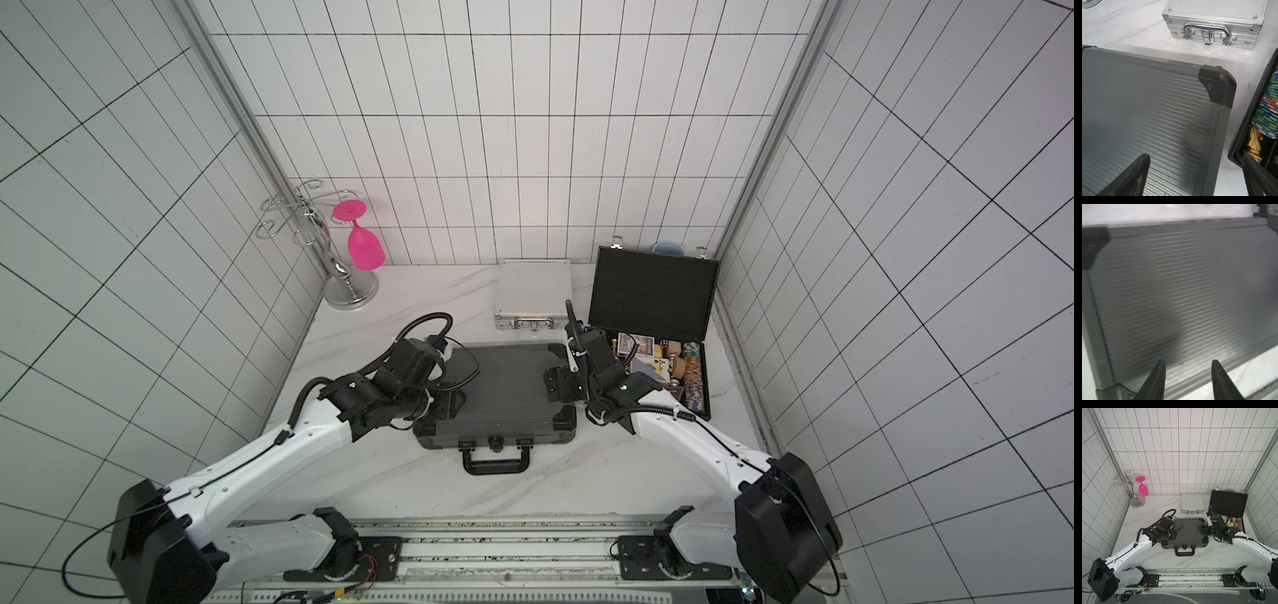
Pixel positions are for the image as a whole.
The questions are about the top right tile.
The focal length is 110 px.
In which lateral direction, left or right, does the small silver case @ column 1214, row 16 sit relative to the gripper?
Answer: Right.
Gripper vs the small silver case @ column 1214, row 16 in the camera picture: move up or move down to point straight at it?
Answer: Up.
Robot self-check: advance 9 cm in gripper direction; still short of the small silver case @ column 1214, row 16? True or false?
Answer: True.
